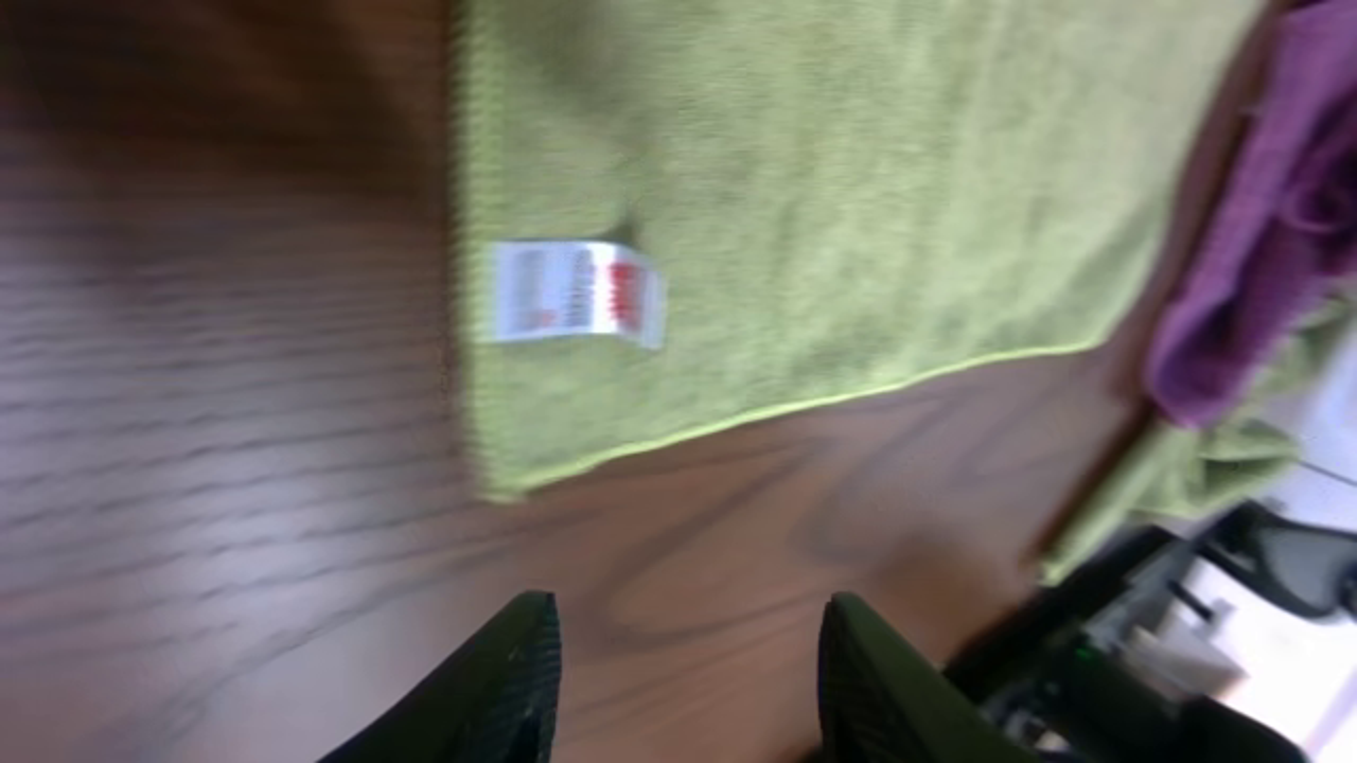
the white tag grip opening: 2.0 centimeters
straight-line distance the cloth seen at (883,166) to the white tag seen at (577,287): 9.9 centimeters
